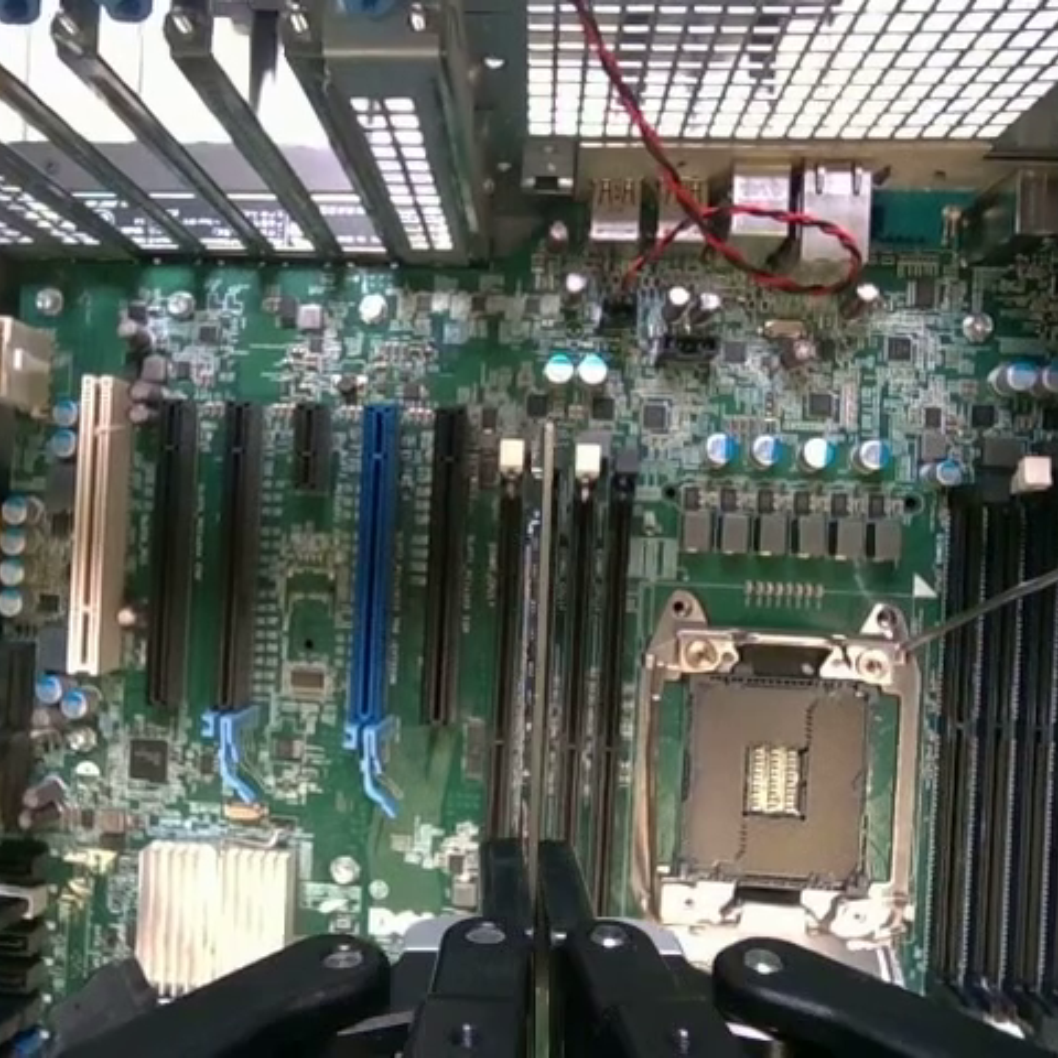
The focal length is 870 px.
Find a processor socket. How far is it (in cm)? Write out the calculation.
Position in the image: (774, 772)
Endpoints: (636, 760), (920, 775)
Apparent size = √((920 − 636)² + (775 − 760)²) = 284 px
Physical size ≈ 7.9 cm
Distance from the camera = focal length × physical size ÷ apparent size = 870 × 7.9 ÷ 284 = 24.2 cm
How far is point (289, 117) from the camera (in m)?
0.172
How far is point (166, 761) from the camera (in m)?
0.261
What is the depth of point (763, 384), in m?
0.247
